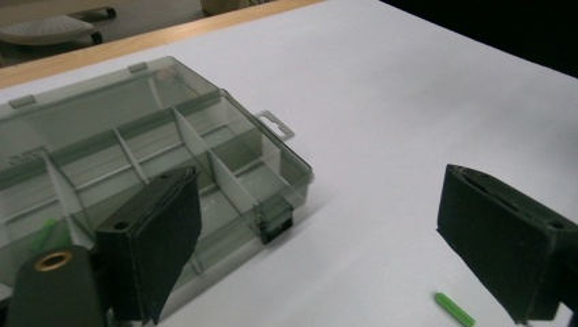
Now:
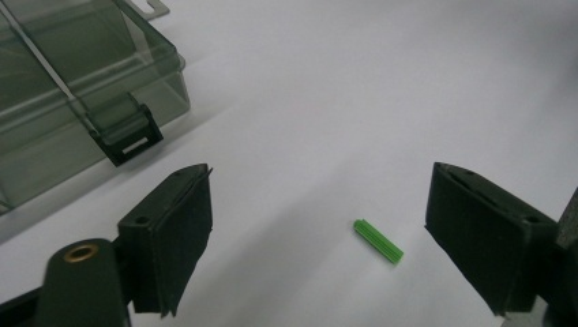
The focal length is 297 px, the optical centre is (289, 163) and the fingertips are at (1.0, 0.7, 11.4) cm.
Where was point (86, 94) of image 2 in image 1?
[264, 200]
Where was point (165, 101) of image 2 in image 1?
[297, 200]
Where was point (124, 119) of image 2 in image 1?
[280, 214]
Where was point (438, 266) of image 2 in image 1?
out of view
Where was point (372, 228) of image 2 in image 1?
[450, 300]
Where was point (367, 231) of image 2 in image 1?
[446, 302]
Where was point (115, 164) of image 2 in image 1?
[264, 243]
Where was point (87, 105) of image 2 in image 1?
[263, 207]
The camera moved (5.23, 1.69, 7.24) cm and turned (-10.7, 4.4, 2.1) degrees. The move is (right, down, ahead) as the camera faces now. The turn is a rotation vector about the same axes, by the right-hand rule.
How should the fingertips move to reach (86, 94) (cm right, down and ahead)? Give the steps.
In image 1: (264, 200)
Lens distortion: small
Without the rotation = (264, 200) rotated by (10.7, -4.4, -2.1) degrees = (241, 146)
Shift in x = 241 − 86 = 155 px
Pixels from centre = 241 − 289 = -48 px
Depth = (focal length × move right − pixels from centre × move ahead) ÷ shift = (297 × 5.23 − (-48) × 7.24) ÷ 155 = (1553.31 − (-347.52)) ÷ 155 = 1900.83 ÷ 155 = 12.3 cm
Right of the camera = (x − centre x) × depth ÷ focal length = (86 − 289) × 12.3 ÷ 297 = -8.4 cm
Down from the camera = (y − centre y) × depth ÷ focal length = (94 − 163) × 12.3 ÷ 297 = -2.9 cm
From the fingertips = (right, down, depth) − fingertips = (-8.4, -2.9, 12.3) − (1.0, 0.7, 11.4) = (-9.4, -3.6, 0.9) cm
Between the fingers? no
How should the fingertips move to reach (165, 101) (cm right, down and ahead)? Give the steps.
In image 1: (297, 200)
Lens distortion: small
Without the rotation = (297, 200) rotated by (10.7, -4.4, -2.1) degrees = (274, 144)
Shift in x = 274 − 165 = 109 px
Pixels from centre = 274 − 289 = -15 px
Depth = (focal length × move right − pixels from centre × move ahead) ÷ shift = (297 × 5.23 − (-15) × 7.24) ÷ 109 = (1553.31 − (-108.6)) ÷ 109 = 1661.91 ÷ 109 = 15.2 cm
Right of the camera = (x − centre x) × depth ÷ focal length = (165 − 289) × 15.2 ÷ 297 = -6.3 cm
Down from the camera = (y − centre y) × depth ÷ focal length = (101 − 163) × 15.2 ÷ 297 = -3.2 cm
From the fingertips = (right, down, depth) − fingertips = (-6.3, -3.2, 15.2) − (1.0, 0.7, 11.4) = (-7.3, -3.9, 3.8) cm
Between the fingers? no
